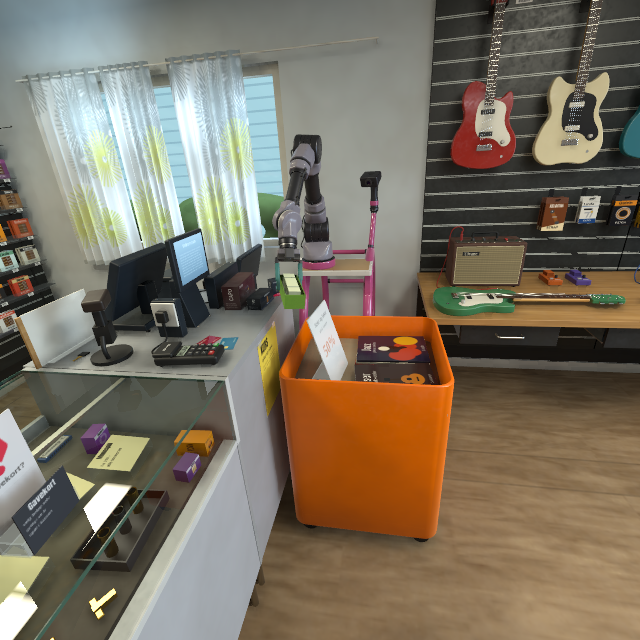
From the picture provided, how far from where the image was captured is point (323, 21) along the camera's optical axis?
6.598ft

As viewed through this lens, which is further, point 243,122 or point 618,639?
point 243,122

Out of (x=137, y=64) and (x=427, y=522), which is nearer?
(x=427, y=522)

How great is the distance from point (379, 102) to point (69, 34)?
203.2cm

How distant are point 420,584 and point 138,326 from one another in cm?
144.1

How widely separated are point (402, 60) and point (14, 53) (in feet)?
8.382

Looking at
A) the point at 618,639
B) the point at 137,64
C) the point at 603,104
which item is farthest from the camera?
the point at 137,64

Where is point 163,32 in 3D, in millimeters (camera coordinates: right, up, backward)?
(-961, 1765, -2165)

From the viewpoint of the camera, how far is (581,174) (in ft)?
6.859

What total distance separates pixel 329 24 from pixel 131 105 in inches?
52.84

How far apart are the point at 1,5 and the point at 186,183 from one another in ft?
16.222

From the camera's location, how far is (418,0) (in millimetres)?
1905

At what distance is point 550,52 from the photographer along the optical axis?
1889mm

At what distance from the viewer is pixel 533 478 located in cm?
176.9

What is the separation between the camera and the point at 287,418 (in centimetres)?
129.8

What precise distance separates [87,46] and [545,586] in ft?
12.278

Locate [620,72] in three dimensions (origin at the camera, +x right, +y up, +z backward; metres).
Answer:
(1.598, 1.316, -1.875)

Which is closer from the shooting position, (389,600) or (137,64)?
(389,600)

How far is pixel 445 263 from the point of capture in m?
2.434

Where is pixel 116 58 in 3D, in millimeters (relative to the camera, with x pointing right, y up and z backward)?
(-1308, 1681, -2267)

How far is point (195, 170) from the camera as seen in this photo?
238.5 cm

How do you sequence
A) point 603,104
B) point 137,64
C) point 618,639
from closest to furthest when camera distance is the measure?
1. point 618,639
2. point 603,104
3. point 137,64

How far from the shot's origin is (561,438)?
2.002 meters
